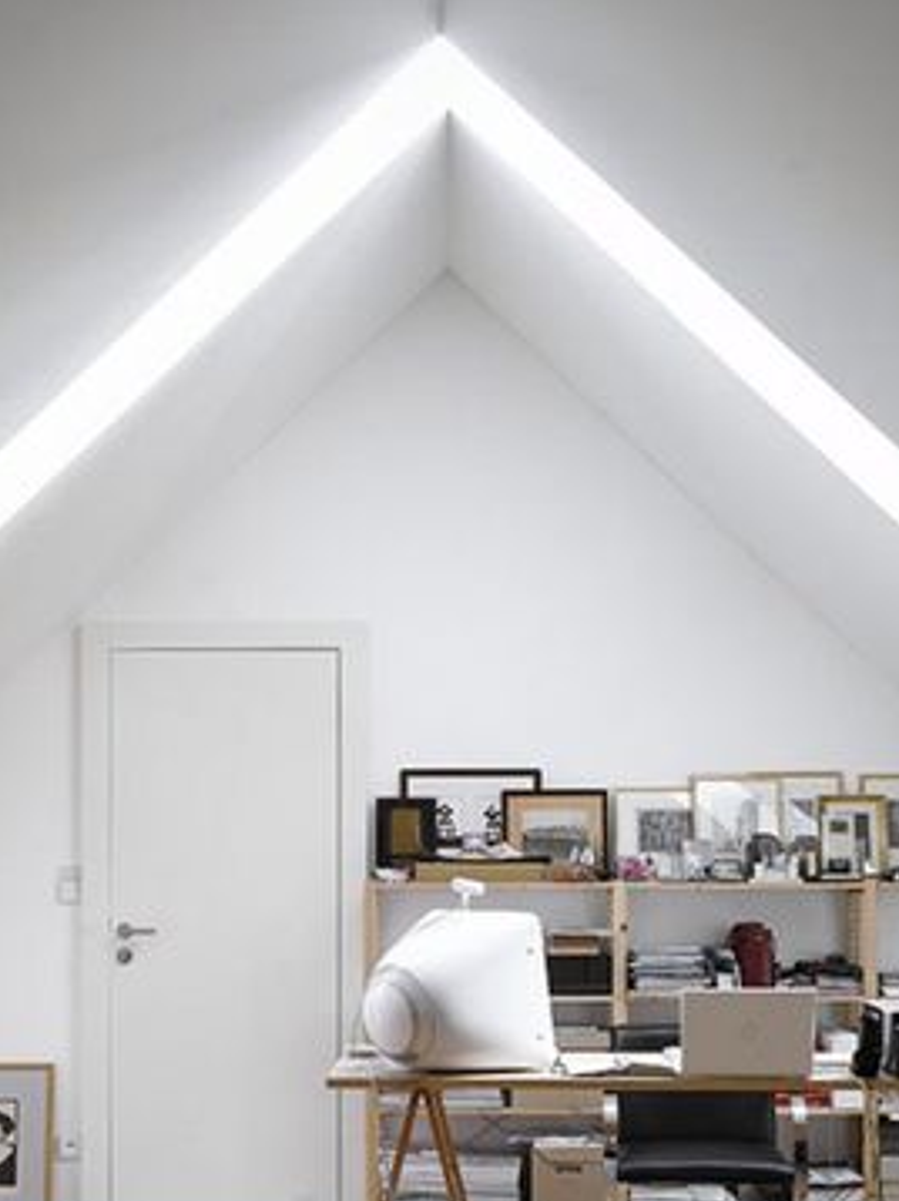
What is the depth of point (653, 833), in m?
7.102
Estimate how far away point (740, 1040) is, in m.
5.281
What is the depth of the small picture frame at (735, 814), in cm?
709.4
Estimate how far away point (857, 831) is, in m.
7.039
